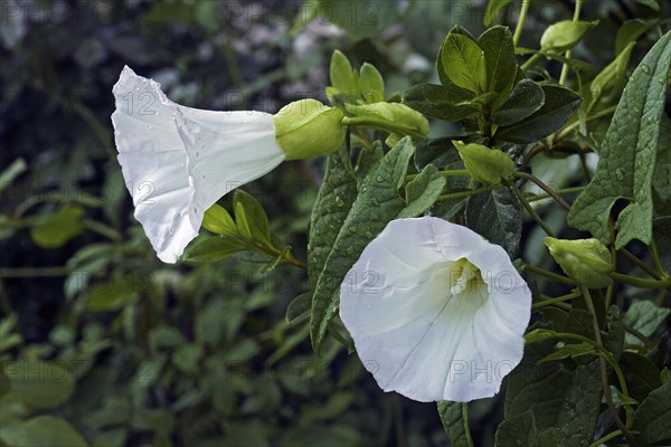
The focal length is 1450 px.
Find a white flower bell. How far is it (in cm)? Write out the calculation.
Location: (192, 157)
Edge pixels: (121, 165), (342, 134)
Size in pixels = sqrt((342 - 121)^2 + (165 - 134)^2) = 223 px
Real size: about 6.8 cm
Depth = focal length * real size / size in pixels = 1450 * 6.8 / 223 = 44.2 cm
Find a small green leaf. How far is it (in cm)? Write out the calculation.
Location: (542, 116)
Edge pixels: (497, 140), (576, 93)
Size in pixels = sqrt((576 - 497)^2 + (140 - 93)^2) = 92 px
Real size: about 2.8 cm
Depth = focal length * real size / size in pixels = 1450 * 2.8 / 92 = 44.1 cm
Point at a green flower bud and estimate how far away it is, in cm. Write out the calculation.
Location: (583, 260)
Edge pixels: (545, 238), (612, 279)
Size in pixels = sqrt((612 - 545)^2 + (279 - 238)^2) = 79 px
Real size: about 2.2 cm
Depth = focal length * real size / size in pixels = 1450 * 2.2 / 79 = 40.4 cm
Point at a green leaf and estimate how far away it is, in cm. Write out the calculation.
Location: (359, 232)
Edge pixels: (312, 344), (408, 136)
Size in pixels = sqrt((408 - 312)^2 + (344 - 136)^2) = 229 px
Real size: about 6.5 cm
Depth = focal length * real size / size in pixels = 1450 * 6.5 / 229 = 41.2 cm
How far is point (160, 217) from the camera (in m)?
0.441
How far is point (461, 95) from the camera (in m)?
0.438
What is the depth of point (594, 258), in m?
0.410
